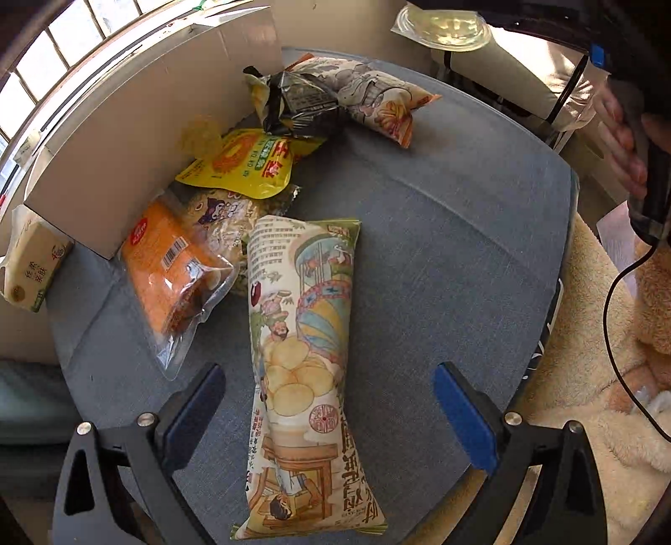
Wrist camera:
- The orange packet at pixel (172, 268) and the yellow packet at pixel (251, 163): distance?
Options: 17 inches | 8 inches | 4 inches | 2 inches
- 4 inches
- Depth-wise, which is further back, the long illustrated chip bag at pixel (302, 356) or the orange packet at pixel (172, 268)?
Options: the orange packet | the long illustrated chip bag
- the orange packet
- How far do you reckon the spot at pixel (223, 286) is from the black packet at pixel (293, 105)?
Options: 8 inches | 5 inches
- 5 inches
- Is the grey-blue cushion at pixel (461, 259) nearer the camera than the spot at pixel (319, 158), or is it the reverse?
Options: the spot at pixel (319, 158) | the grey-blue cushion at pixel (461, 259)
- the grey-blue cushion at pixel (461, 259)
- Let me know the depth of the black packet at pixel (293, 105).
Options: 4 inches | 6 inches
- 6 inches
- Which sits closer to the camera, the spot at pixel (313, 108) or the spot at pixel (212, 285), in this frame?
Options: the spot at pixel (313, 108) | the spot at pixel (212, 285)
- the spot at pixel (212, 285)
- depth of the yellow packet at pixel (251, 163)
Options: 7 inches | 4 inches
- 7 inches
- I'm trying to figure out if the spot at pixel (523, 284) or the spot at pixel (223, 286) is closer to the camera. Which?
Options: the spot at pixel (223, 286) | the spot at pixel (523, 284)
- the spot at pixel (223, 286)
